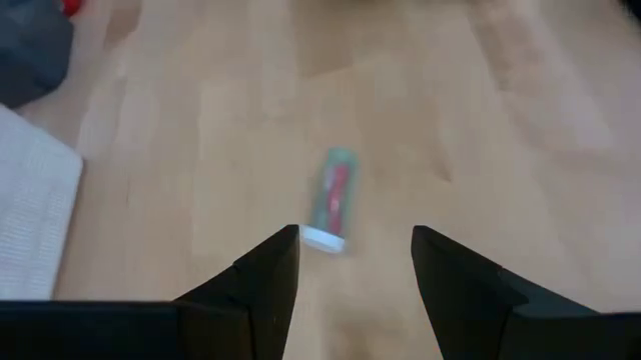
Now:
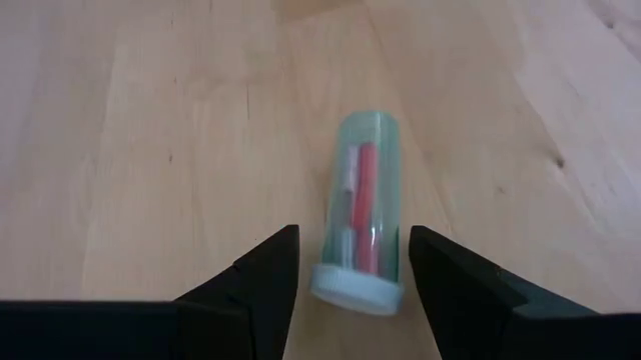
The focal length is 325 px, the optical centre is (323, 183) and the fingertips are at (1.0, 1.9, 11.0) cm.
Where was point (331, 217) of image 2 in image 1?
[315, 205]
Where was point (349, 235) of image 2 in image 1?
[323, 214]
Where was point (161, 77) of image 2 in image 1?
[229, 111]
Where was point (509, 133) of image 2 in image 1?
[422, 160]
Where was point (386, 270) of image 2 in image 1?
[340, 232]
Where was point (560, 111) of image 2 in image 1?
[456, 147]
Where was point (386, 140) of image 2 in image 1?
[347, 163]
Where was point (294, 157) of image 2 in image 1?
[301, 169]
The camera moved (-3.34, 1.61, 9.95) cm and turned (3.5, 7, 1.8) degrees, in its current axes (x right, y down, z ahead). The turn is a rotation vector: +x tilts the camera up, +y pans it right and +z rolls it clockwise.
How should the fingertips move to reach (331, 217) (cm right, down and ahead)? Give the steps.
Match in image 1: (315, 205)
Lens distortion: small
With the camera's turn undone = (315, 205) rotated by (-3.5, -7, -1.8) degrees = (276, 226)
Disparity in x = 276 - 331 = -55 px
Pixels from centre = 276 - 323 = -47 px
Depth = (focal length · move right - pixels from centre · move ahead) / disparity = (325 · (-3.34) - (-47) · 9.95) / (-55) = (-1085.5 - (-467.65)) / (-55) = -617.85 / (-55) = 11.2 cm
Right of the camera = (x - centre x) · depth / focal length = (331 - 323) · 11.2 / 325 = 0.3 cm
Down from the camera = (y - centre y) · depth / focal length = (217 - 183) · 11.2 / 325 = 1.2 cm
Offset = (right, down, depth) - fingertips = (0.3, 1.2, 11.2) - (1.0, 1.9, 11.0) = (-0.7, -0.7, 0.2) cm
Would the fingertips close on that exact spot? maybe
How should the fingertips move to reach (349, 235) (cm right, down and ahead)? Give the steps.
Match in image 1: (323, 214)
Lens distortion: small
With the camera's turn undone = (323, 214) rotated by (-3.5, -7, -1.8) degrees = (284, 235)
Disparity in x = 284 - 349 = -65 px
Pixels from centre = 284 - 323 = -39 px
Depth = (focal length · move right - pixels from centre · move ahead) / disparity = (325 · (-3.34) - (-39) · 9.95) / (-65) = (-1085.5 - (-388.05)) / (-65) = -697.45 / (-65) = 10.7 cm
Right of the camera = (x - centre x) · depth / focal length = (349 - 323) · 10.7 / 325 = 0.9 cm
Down from the camera = (y - centre y) · depth / focal length = (235 - 183) · 10.7 / 325 = 1.7 cm
Offset = (right, down, depth) - fingertips = (0.9, 1.7, 10.7) - (1.0, 1.9, 11.0) = (-0.1, -0.2, -0.3) cm
Would the fingertips close on that exact spot? yes
